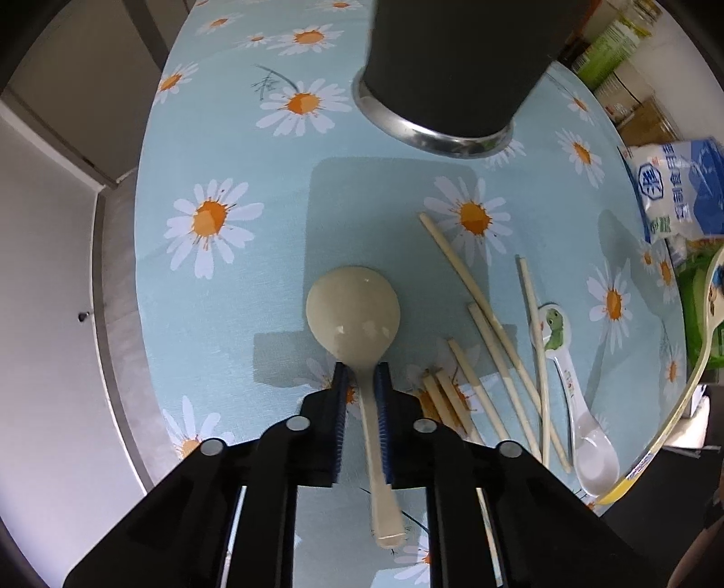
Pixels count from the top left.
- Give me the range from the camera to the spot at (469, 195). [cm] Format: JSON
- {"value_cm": 14.6}
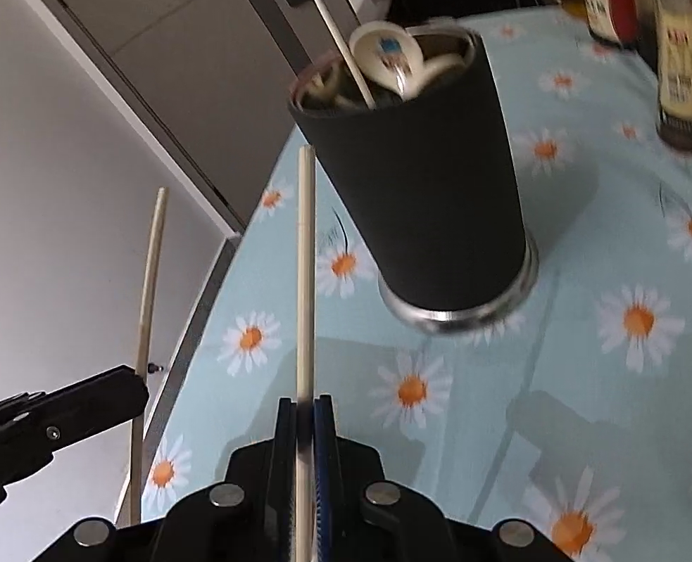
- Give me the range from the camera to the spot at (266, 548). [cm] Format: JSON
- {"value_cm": 6.4}
